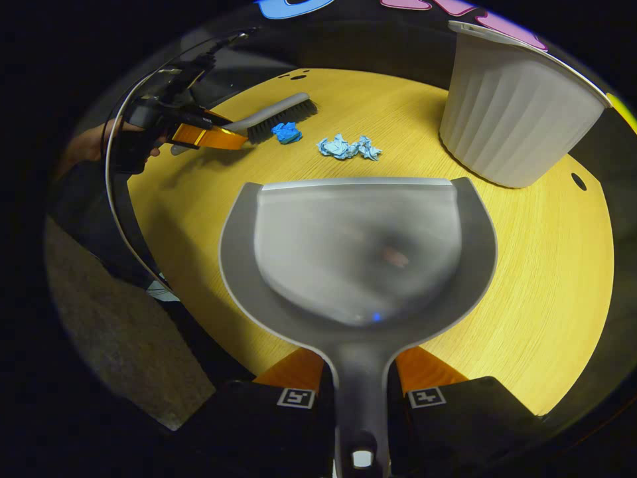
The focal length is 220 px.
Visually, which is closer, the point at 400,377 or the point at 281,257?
the point at 400,377

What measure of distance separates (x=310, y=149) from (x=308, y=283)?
9.35 inches

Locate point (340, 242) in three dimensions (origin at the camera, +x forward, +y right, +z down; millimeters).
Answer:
(176, 18, 3)

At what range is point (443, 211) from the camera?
163 millimetres

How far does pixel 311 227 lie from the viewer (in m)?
0.184

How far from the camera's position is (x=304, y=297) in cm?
16.3

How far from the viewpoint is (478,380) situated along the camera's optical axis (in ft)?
0.171

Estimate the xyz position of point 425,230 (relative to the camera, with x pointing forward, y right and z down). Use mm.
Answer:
(163, 90, -8)

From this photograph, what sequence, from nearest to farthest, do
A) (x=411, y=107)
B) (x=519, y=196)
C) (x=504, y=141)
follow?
(x=504, y=141), (x=519, y=196), (x=411, y=107)

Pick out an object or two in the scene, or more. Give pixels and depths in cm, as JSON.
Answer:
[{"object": "pale blue wad", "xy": [348, 147], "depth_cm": 27.2}]

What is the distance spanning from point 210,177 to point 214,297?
22.8 centimetres

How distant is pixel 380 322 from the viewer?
0.476 feet

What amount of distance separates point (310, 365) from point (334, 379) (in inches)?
0.75

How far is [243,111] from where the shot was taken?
419mm

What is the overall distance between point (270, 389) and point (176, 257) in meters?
0.291

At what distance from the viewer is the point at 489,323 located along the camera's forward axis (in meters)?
0.161

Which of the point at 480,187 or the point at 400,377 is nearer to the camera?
the point at 400,377

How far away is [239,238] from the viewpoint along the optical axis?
0.563 feet
